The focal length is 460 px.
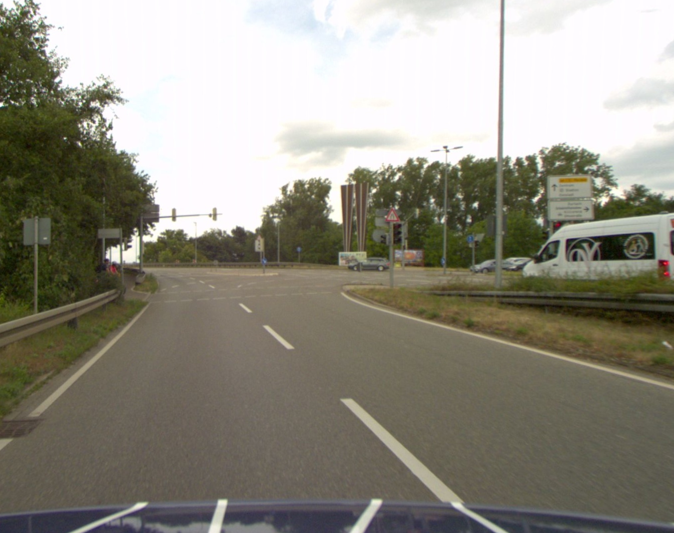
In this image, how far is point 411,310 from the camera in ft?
45.2

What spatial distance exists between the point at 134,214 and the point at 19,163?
21223 mm

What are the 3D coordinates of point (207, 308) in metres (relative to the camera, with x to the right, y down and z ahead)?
(-4.87, 1.53, 16.22)

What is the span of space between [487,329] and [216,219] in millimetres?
33013

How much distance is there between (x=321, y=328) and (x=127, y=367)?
520 centimetres

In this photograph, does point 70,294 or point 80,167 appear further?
point 80,167

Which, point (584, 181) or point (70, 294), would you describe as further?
point (584, 181)

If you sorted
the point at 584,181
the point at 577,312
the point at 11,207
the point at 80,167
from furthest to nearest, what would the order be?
the point at 584,181, the point at 80,167, the point at 11,207, the point at 577,312

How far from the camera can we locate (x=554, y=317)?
12.0 m

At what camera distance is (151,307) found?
665 inches

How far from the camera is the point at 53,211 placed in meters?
12.2

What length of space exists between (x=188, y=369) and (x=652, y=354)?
7010 mm

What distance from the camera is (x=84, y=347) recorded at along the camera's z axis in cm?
782

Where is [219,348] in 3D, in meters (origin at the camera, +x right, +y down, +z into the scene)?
(-2.36, 1.61, 8.67)

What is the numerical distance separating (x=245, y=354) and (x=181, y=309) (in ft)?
29.6

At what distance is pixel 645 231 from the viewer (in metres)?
15.2

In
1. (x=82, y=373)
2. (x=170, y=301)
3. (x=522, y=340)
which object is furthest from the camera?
(x=170, y=301)

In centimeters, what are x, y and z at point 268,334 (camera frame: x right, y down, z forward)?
(-169, 158, 1051)

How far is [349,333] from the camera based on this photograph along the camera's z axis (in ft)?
34.5

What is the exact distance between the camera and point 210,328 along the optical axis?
11.3 m

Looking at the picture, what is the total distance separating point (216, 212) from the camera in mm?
37238

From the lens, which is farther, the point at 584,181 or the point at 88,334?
the point at 584,181

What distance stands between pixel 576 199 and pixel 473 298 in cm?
1694
